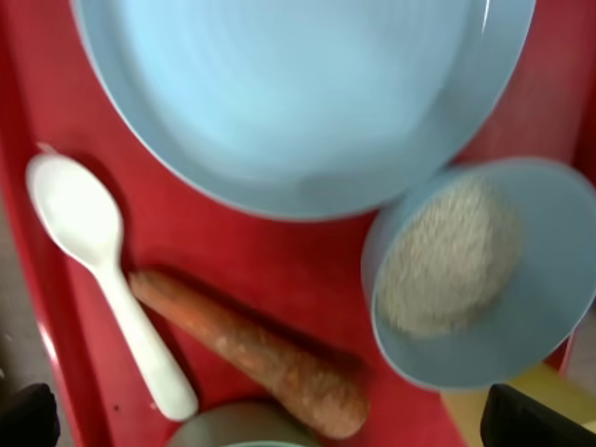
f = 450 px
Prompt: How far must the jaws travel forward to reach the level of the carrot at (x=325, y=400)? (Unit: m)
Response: 0.104 metres

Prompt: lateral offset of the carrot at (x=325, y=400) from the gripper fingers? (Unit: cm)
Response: 2.8 centimetres right

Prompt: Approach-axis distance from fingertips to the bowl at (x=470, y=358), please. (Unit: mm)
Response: 122 millimetres

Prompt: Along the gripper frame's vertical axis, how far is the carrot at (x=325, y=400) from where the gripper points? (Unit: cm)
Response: 10.2 centimetres down

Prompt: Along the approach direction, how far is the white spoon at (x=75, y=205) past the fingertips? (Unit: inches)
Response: 4.5 inches

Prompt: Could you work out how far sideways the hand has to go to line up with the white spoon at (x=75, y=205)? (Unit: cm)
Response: 8.7 centimetres left

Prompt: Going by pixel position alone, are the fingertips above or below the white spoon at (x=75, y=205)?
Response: Below

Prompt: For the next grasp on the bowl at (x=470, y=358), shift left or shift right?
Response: Right

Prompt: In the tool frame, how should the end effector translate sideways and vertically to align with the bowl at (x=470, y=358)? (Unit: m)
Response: 0.108 metres right, then 0.089 metres down

